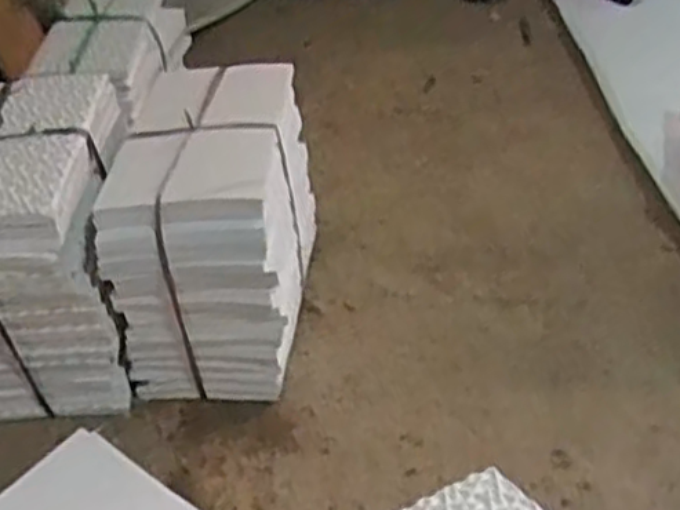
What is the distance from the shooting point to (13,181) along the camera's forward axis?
0.77 meters

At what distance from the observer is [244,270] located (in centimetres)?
77.0

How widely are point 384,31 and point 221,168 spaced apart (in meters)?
0.86

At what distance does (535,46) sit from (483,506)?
1.16 m

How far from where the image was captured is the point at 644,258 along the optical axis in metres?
1.03

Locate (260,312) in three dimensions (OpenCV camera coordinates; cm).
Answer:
(-7.3, 5.2, 79.4)

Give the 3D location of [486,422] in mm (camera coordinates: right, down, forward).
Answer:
(137, 157, 824)

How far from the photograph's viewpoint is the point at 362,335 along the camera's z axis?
0.94 m

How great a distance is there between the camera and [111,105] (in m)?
0.95

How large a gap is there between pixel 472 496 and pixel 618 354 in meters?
0.44

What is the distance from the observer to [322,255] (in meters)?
1.05

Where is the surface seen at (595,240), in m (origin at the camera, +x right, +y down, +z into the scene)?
(0.317, -0.018, 1.095)

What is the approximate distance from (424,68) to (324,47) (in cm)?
17.2

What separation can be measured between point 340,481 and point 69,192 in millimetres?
357

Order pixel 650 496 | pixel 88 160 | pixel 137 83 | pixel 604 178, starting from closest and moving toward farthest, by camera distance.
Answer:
pixel 650 496
pixel 88 160
pixel 137 83
pixel 604 178

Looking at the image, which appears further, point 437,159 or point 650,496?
point 437,159

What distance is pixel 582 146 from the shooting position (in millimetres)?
1189

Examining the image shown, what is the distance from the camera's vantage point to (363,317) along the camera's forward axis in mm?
969

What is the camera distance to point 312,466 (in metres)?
0.80

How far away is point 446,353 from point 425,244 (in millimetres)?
212

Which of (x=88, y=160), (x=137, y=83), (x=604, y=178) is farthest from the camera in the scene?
(x=604, y=178)

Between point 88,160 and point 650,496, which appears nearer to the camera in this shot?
point 650,496

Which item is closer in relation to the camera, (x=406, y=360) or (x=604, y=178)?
(x=406, y=360)
